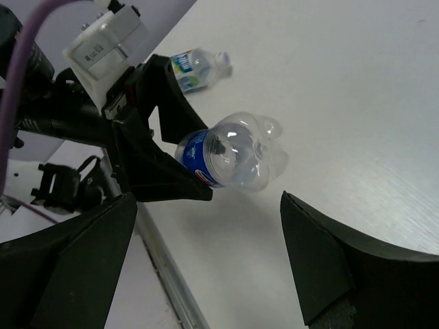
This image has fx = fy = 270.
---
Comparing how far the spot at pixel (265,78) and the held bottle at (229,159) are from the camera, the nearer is the held bottle at (229,159).
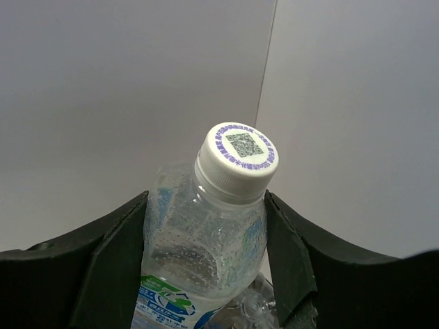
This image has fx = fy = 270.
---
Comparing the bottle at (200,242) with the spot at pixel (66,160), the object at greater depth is the spot at pixel (66,160).
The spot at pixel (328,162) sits 28 centimeters from the camera.
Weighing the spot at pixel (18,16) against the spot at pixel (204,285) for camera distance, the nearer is the spot at pixel (204,285).
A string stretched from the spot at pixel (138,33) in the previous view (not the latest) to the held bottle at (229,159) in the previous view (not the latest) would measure 11 centimeters.
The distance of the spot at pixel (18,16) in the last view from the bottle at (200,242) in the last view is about 22 centimeters.
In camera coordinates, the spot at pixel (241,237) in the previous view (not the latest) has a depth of 41 centimeters.
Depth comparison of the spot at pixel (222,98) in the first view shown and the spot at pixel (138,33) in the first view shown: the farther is the spot at pixel (222,98) in the first view shown.
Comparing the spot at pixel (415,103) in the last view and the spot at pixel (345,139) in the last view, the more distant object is the spot at pixel (345,139) in the last view.
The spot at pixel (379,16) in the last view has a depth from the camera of 20 centimeters.
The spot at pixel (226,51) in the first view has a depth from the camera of 57 centimeters.
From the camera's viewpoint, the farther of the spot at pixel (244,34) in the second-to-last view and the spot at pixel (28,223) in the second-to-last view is the spot at pixel (28,223) in the second-to-last view.
